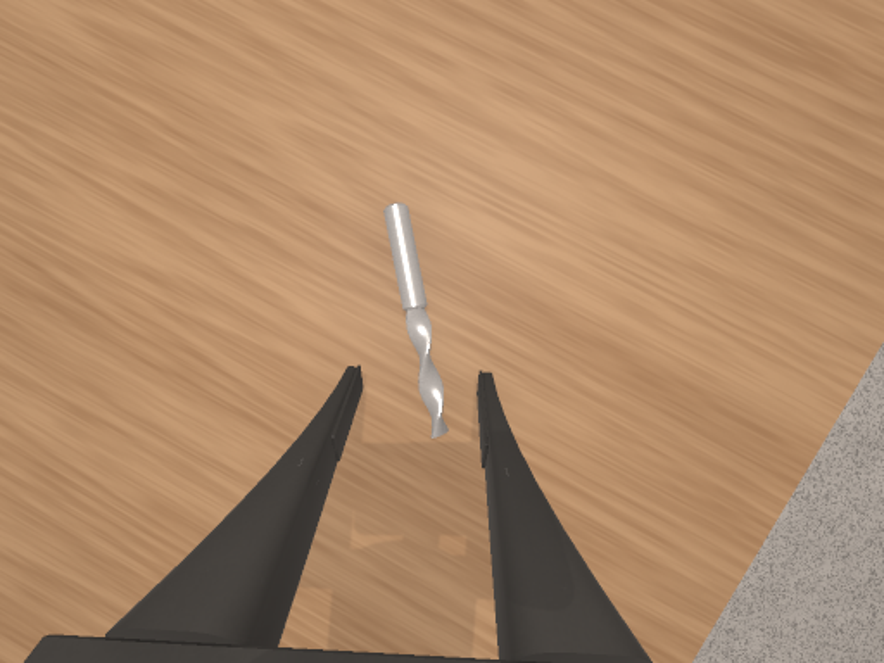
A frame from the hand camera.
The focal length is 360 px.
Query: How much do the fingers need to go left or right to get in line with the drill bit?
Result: 0.2 cm left.
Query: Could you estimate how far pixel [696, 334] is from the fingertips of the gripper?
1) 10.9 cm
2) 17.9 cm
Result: 1
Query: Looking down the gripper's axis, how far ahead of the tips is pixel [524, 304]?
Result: 2.2 cm.
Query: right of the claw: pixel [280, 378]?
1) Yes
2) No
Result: 2
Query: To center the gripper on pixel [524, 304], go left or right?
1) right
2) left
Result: 1
